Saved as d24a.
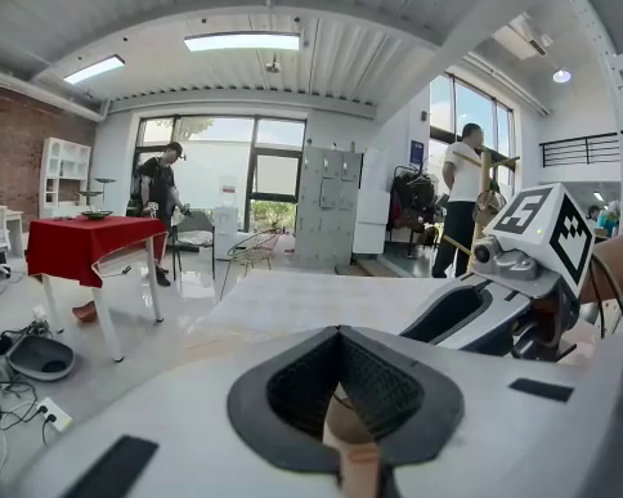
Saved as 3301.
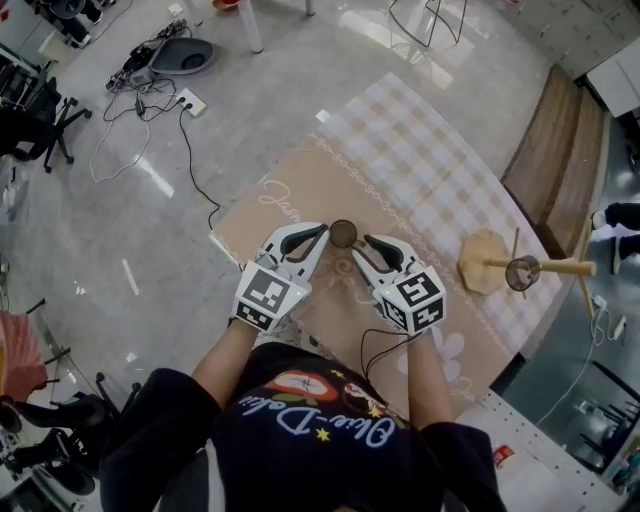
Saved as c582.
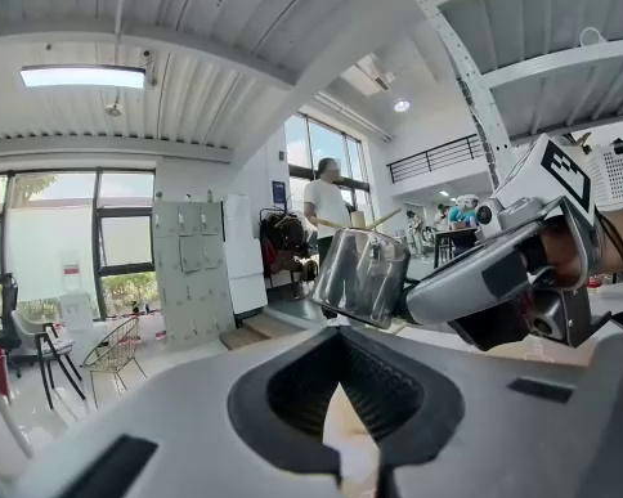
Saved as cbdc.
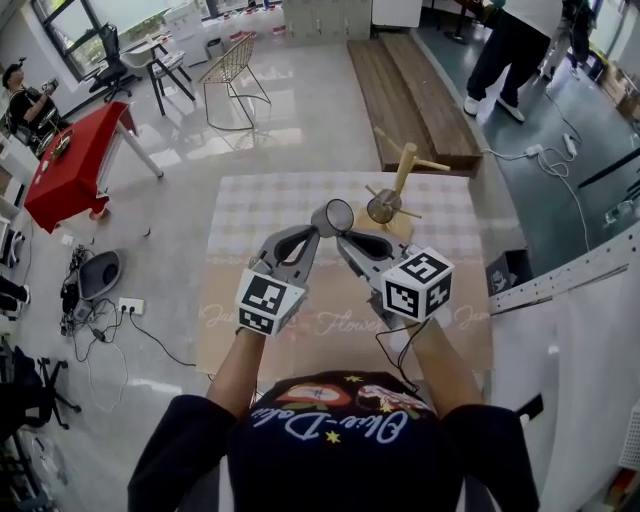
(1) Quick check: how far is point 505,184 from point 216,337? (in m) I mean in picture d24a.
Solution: 6.89 meters
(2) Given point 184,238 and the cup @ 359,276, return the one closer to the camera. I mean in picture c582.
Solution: the cup @ 359,276
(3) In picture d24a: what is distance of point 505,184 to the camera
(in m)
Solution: 3.78 meters
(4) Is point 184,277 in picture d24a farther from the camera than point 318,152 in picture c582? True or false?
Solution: false
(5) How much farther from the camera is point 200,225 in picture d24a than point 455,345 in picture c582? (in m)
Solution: 1.93 meters
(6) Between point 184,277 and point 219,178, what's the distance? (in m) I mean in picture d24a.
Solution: 1.57 meters
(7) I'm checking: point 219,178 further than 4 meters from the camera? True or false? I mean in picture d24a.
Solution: false
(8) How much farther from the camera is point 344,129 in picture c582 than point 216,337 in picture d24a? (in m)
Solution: 5.50 meters
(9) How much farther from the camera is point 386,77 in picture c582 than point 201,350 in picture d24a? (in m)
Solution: 3.77 meters
